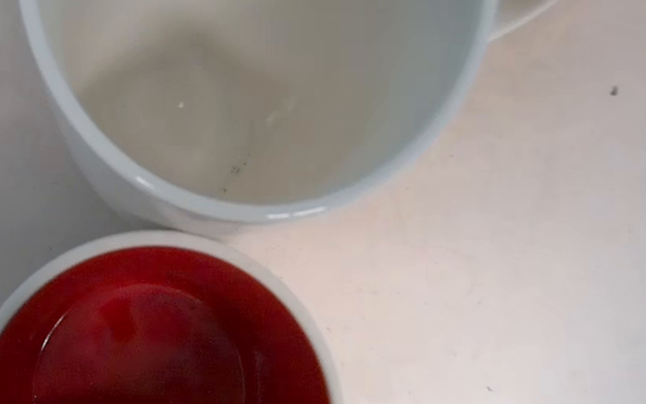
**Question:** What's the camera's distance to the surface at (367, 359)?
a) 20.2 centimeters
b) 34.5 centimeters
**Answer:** a

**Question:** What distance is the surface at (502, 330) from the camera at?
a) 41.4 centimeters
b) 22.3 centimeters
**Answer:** b

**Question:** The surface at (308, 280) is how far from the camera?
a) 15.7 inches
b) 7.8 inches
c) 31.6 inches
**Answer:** b

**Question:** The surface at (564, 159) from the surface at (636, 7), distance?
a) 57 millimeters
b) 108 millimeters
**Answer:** a

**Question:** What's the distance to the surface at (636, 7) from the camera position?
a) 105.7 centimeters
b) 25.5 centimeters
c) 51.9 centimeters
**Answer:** b

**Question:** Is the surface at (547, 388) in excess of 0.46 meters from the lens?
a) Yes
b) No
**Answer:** b

